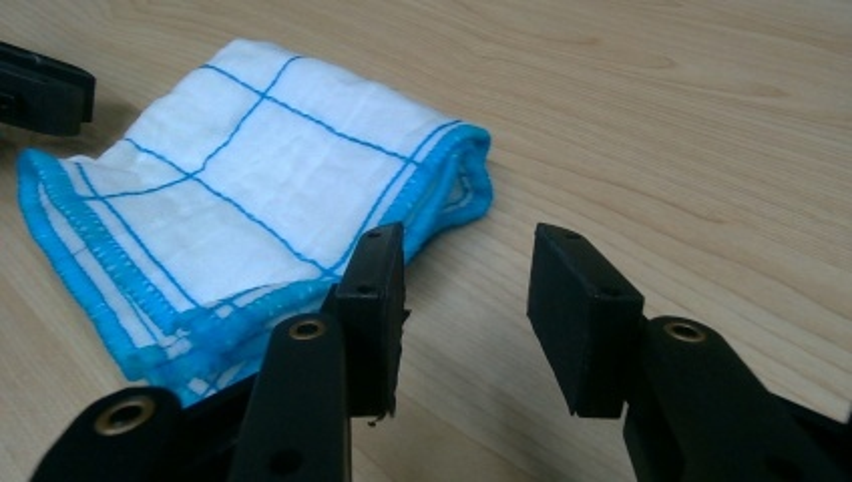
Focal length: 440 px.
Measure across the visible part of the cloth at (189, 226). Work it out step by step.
True span ≈ 12.4 cm
Endpoints: (79, 300), (394, 91)
Span in the image = sqrt((394 - 79)^2 + (300 - 91)^2) = 378 px
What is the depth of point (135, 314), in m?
0.13
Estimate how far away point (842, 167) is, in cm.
17.4
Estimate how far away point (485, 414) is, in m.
0.13
